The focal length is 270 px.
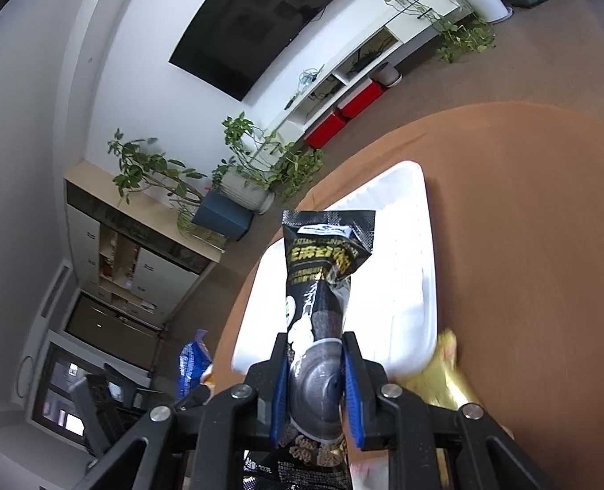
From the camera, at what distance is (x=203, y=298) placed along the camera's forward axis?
3024 mm

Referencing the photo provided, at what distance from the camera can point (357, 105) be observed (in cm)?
179.9

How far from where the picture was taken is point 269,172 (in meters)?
2.276

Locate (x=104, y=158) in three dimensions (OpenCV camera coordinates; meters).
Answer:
(-2.203, -1.024, 2.326)

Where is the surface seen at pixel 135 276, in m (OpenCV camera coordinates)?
(-2.524, 0.418, 3.514)

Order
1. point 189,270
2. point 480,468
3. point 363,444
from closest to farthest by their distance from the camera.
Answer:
point 480,468 < point 363,444 < point 189,270

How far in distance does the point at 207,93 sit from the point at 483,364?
2429mm

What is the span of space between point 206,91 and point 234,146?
565 millimetres

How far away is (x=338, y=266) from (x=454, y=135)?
0.258m

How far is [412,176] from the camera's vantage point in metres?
0.255

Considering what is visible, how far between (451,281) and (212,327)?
8.025 feet

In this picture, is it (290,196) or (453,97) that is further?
(290,196)

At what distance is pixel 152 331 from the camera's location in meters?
4.345

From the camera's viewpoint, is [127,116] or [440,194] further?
[127,116]

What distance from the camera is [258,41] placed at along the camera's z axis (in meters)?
1.584

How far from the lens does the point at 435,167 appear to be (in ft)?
0.882

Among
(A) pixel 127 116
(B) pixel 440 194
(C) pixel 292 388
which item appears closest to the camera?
(C) pixel 292 388

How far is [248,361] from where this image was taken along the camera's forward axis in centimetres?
32.7

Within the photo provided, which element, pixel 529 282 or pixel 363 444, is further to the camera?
pixel 529 282

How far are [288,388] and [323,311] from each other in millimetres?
35

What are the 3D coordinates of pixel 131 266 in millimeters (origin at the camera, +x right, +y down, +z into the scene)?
(-2491, 254, 3373)

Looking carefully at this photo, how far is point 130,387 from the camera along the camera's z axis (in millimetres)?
2664

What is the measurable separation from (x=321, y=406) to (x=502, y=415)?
0.122m
